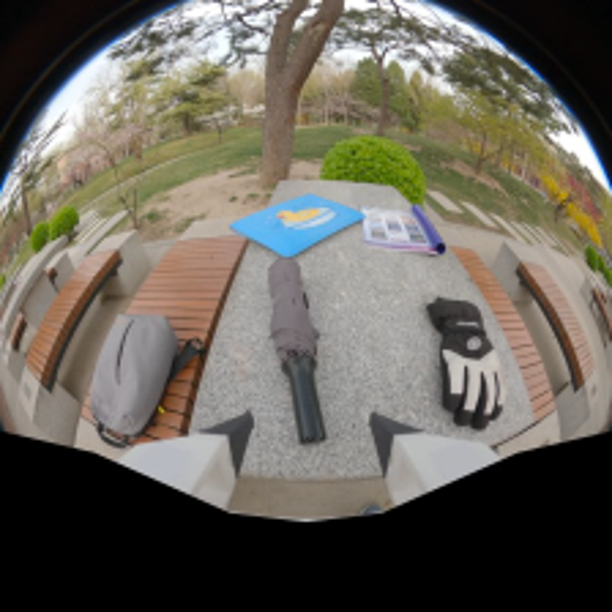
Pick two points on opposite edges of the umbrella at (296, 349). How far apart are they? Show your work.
Physical span ~ 5.3 cm
Endpoints: (279, 355), (316, 344)
Apparent span = sqrt((316 - 279)**2 + (355 - 344)**2) = 39 px
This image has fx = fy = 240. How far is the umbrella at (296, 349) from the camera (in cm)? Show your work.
Distance from the camera = focal length * physical span / apparent span = 240 * 5.3 / 39 = 32.6 cm
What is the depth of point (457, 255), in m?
1.224
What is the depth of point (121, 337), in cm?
59.4
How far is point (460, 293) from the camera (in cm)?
46.8
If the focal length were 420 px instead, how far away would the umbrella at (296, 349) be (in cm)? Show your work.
Distance from the camera = focal length * physical span / apparent span = 420 * 5.3 / 39 = 57.1 cm
